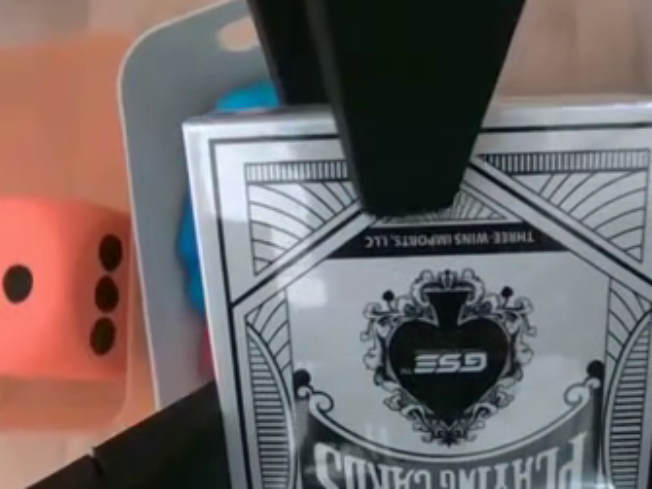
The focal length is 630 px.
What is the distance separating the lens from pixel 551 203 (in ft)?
0.259

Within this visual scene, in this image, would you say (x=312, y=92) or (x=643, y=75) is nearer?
(x=312, y=92)

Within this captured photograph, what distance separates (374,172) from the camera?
2.92 inches

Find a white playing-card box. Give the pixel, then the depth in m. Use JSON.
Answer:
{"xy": [444, 376], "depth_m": 0.086}

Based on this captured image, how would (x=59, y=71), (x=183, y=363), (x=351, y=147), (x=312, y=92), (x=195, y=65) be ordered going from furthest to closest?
(x=59, y=71), (x=195, y=65), (x=183, y=363), (x=312, y=92), (x=351, y=147)

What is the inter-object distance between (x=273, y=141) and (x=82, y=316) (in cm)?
22.3

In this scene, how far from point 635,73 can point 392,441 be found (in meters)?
0.262

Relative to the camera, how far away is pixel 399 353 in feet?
0.281

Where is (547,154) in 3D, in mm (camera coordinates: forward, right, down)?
(77, 28, -11)

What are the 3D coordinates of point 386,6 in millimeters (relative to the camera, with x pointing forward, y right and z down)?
(65, 6, -24)

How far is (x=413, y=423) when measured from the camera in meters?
0.088

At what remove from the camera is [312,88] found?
117mm

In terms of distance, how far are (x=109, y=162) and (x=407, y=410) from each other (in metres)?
0.326

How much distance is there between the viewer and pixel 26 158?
39.6 centimetres

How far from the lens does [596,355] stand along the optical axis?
82 mm

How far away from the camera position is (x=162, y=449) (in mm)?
78

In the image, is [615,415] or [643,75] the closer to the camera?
[615,415]
